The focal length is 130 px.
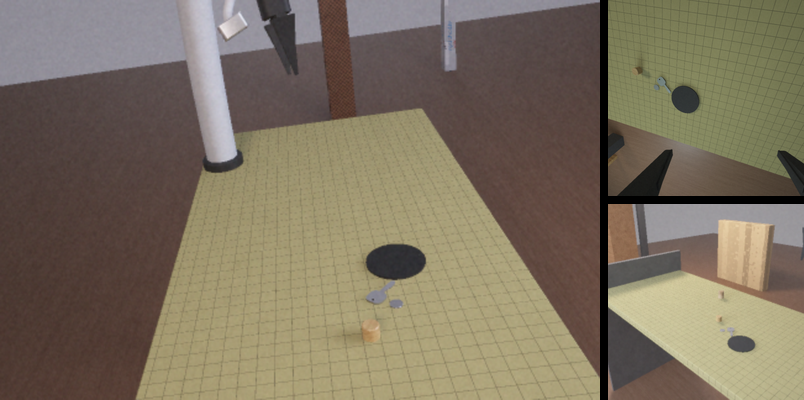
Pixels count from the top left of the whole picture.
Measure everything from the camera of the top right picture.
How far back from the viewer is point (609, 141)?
1.533 metres

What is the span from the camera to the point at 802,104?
0.317m

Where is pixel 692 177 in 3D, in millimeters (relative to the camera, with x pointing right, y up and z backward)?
(-157, -949, -1578)

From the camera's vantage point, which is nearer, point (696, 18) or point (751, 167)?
point (696, 18)

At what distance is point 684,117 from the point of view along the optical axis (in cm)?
43.2

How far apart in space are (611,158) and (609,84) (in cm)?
181.8

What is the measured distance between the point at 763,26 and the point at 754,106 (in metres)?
0.192

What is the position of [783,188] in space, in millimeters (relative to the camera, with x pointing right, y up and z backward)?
(752, -877, -1266)

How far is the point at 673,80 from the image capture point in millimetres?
390

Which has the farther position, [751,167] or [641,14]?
[751,167]

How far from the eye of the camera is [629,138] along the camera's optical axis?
5.299 ft

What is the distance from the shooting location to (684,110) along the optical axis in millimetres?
416

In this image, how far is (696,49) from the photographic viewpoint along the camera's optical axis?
33.6 cm

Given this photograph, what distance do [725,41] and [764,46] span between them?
87 millimetres

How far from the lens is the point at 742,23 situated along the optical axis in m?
0.287

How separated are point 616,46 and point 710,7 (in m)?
0.301

